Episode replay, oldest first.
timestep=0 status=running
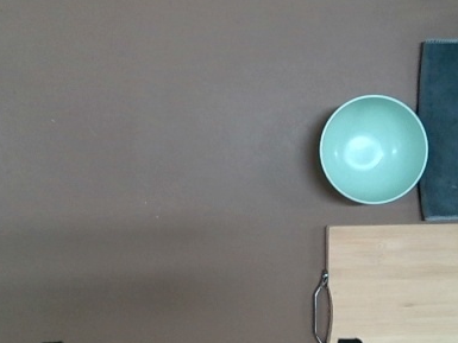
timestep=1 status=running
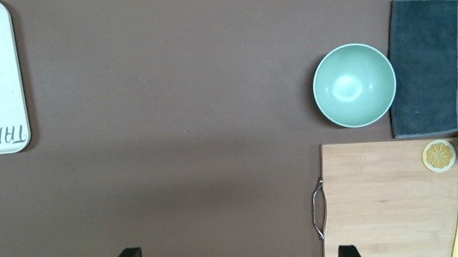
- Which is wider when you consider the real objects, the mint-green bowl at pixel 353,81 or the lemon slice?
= mint-green bowl
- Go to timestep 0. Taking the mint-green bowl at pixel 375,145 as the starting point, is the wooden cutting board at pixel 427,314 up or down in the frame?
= down
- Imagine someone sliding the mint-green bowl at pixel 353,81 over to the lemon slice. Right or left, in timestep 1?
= right
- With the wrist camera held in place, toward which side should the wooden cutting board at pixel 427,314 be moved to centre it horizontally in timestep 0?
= left
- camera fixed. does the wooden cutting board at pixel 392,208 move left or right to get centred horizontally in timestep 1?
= left
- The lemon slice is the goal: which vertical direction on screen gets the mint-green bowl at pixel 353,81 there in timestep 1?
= down
